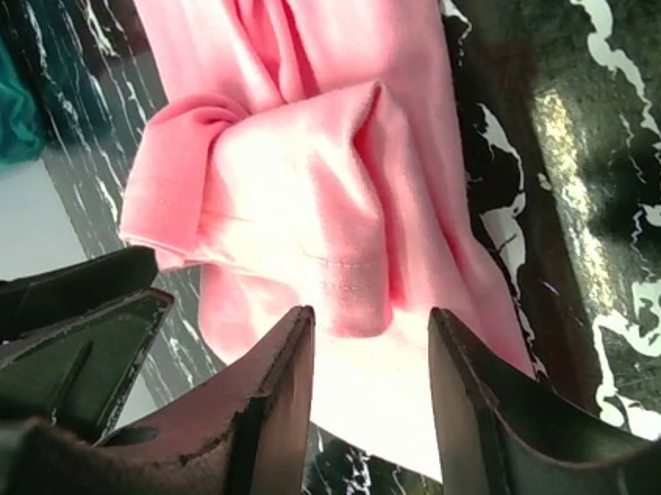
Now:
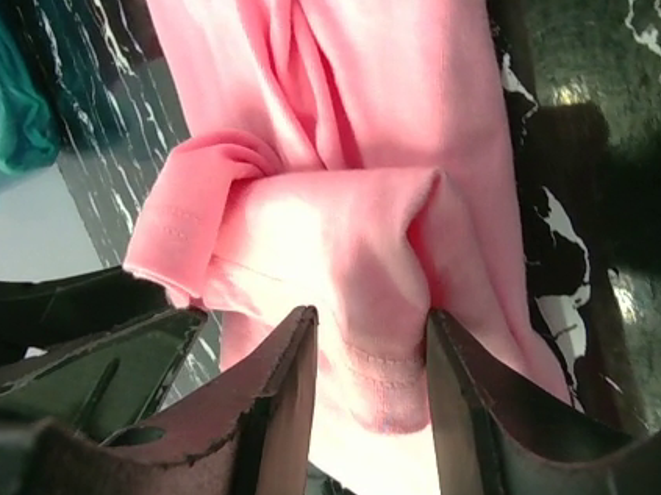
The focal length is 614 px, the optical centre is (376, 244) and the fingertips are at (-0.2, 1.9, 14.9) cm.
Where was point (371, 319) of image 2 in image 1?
[329, 229]
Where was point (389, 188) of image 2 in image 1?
[338, 104]
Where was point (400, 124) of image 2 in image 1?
[353, 55]
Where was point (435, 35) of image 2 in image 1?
out of view
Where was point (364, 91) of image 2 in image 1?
[322, 32]
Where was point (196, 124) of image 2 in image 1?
[173, 92]
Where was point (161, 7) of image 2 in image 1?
out of view
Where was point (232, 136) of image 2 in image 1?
[206, 99]
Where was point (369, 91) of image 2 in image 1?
[326, 31]
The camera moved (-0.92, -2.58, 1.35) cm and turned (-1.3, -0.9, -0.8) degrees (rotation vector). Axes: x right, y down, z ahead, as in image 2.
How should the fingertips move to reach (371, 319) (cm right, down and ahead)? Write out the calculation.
Match in image 1: (329, 229)
Lens distortion: small
Without the rotation = (329, 229) rotated by (1.3, 0.9, 0.8) degrees = (339, 214)
Parallax in y = 214 - 319 = -105 px
Pixels from centre = 214 - 244 = -30 px
Depth = (focal length * move down - pixels from centre * move ahead) / parallax = (614 * (-2.58) - (-30) * 1.35) / (-105) = (-1584.12 - (-40.5)) / (-105) = -1543.62 / (-105) = 14.7 cm
Right of the camera = (x - centre x) * depth / focal length = (371 - 376) * 14.7 / 614 = -0.1 cm
Down from the camera = (y - centre y) * depth / focal length = (319 - 244) * 14.7 / 614 = 1.8 cm
From the fingertips = (right, down, depth) - fingertips = (-0.1, 1.8, 14.7) - (-0.2, 1.9, 14.9) = (0.1, -0.1, -0.2) cm
If I closed now, would that point be between the fingertips? yes
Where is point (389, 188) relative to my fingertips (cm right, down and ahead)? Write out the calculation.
Match in image 1: (338, 104)
Lens distortion: small
Without the rotation = (338, 104) rotated by (1.3, 0.9, 0.8) degrees = (350, 89)
Parallax in y = 89 - 188 = -99 px
Pixels from centre = 89 - 244 = -155 px
Depth = (focal length * move down - pixels from centre * move ahead) / parallax = (614 * (-2.58) - (-155) * 1.35) / (-99) = (-1584.12 - (-209.25)) / (-99) = -1374.87 / (-99) = 13.9 cm
Right of the camera = (x - centre x) * depth / focal length = (389 - 376) * 13.9 / 614 = 0.3 cm
Down from the camera = (y - centre y) * depth / focal length = (188 - 244) * 13.9 / 614 = -1.3 cm
From the fingertips = (right, down, depth) - fingertips = (0.3, -1.3, 13.9) - (-0.2, 1.9, 14.9) = (0.5, -3.2, -1.0) cm
If I closed now, would that point be between the fingertips? no
